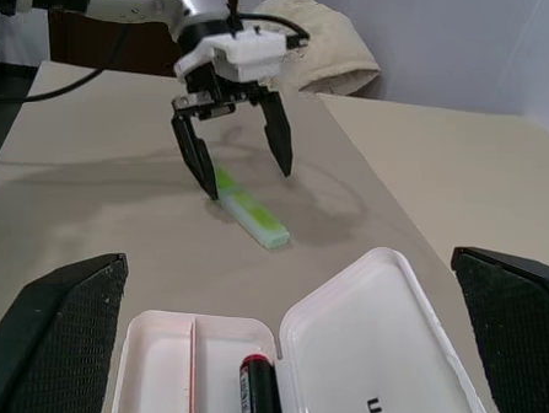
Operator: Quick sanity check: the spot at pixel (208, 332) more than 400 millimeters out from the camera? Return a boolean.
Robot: False
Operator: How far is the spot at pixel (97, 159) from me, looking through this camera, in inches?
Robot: 17.3 inches.
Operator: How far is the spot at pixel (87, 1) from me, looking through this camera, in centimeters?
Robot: 34.3 centimeters.
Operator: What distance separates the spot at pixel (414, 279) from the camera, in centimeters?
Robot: 23.5 centimeters.
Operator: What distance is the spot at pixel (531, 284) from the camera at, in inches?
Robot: 3.1 inches.
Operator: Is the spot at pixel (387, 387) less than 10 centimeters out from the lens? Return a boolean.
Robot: False
